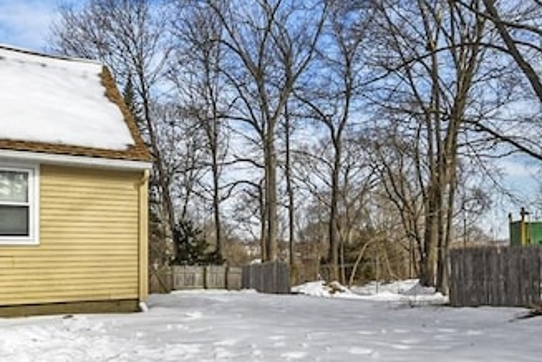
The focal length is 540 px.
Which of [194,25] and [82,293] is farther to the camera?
[194,25]

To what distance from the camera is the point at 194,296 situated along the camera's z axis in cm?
1554

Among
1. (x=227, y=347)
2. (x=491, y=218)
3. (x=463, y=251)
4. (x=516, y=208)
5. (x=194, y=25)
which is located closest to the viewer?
(x=227, y=347)

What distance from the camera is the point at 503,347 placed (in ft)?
16.5

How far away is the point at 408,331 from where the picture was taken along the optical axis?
6543 mm

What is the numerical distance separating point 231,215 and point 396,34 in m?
17.5

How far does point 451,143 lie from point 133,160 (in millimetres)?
12757

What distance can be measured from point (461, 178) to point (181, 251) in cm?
1296

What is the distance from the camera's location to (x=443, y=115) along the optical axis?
1500 centimetres

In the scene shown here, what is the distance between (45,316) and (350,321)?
202 inches

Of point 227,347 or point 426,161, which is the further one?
point 426,161

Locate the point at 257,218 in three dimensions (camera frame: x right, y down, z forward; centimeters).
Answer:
(-78, 238, 3391)

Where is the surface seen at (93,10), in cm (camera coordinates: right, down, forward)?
(-844, -802, 2759)

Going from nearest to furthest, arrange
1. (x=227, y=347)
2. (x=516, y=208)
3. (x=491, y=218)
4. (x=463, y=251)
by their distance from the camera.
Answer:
(x=227, y=347) < (x=463, y=251) < (x=516, y=208) < (x=491, y=218)

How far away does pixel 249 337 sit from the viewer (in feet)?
19.8

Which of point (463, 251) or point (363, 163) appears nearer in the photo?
point (463, 251)

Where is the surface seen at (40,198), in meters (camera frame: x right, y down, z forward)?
(-3.94, 0.33, 9.55)

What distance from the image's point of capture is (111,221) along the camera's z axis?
10266 mm

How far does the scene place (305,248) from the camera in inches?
1450

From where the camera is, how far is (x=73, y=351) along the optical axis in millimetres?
5577

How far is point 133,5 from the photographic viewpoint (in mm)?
27970

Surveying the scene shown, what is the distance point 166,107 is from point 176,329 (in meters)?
22.6

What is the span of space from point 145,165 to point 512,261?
783 cm
